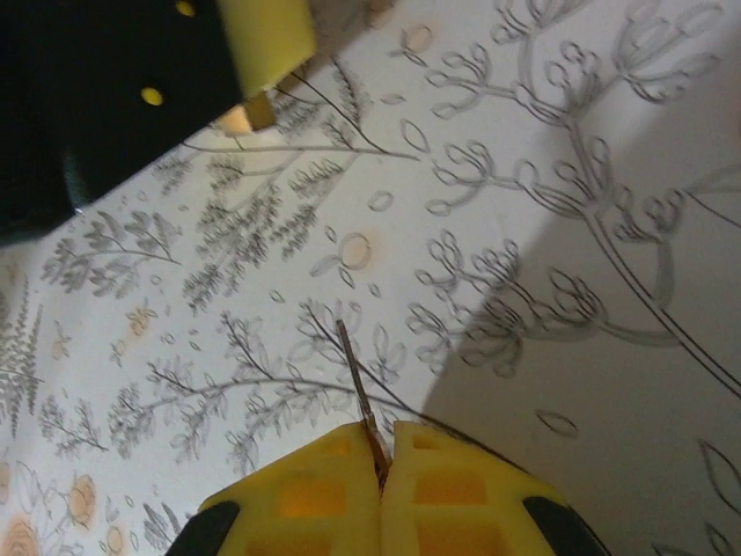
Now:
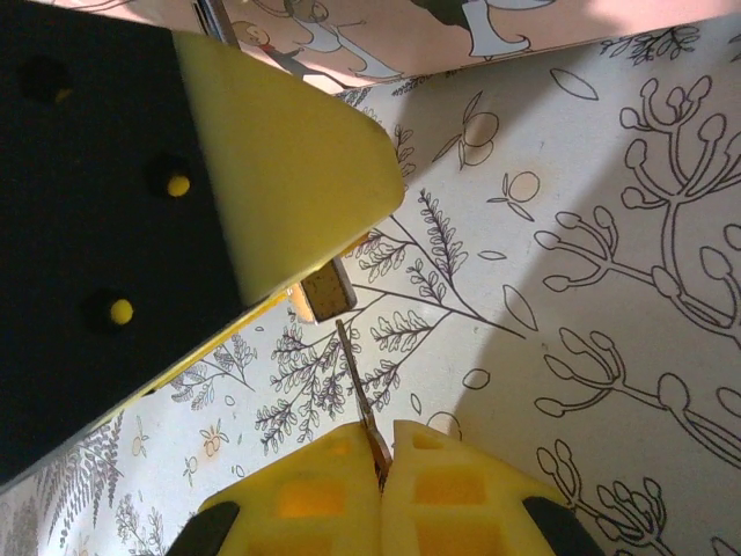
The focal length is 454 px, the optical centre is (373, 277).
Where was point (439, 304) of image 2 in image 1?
[349, 149]
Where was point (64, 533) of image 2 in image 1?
out of view
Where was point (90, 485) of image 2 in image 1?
[6, 402]
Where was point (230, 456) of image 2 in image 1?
[160, 328]
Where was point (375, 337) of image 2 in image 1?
[294, 189]
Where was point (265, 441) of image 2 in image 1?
[194, 305]
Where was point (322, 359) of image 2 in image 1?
[246, 220]
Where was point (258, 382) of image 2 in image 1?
[185, 257]
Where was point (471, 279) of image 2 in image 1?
[376, 124]
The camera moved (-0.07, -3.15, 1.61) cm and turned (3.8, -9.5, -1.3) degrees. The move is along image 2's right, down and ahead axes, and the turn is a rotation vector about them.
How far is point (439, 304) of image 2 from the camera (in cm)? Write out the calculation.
Same point in image 1: (349, 149)
Lens distortion: small
With the camera's turn undone = (349, 149) rotated by (-3.8, 9.5, 1.3) degrees = (427, 181)
Shift in y = 181 - 304 = -123 px
Pixels from centre = 181 - 277 = -96 px
Depth = (focal length * move down - pixels from centre * move ahead) / shift = (454 * (-3.15) - (-96) * 1.61) / (-123) = (-1430.1 - (-154.56)) / (-123) = -1275.54 / (-123) = 10.4 cm
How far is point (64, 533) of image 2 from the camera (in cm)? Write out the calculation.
Same point in image 1: out of view, so can't triangulate
Estimated depth ≈ 23.2 cm
